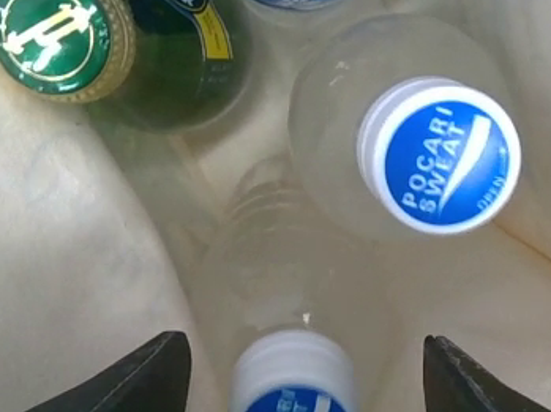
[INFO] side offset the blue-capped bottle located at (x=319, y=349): 4 mm to the right
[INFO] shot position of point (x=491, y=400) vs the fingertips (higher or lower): lower
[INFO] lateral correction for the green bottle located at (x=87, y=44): 44 mm to the left
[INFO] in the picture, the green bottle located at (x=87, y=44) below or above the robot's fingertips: above
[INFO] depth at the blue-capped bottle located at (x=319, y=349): 143 mm
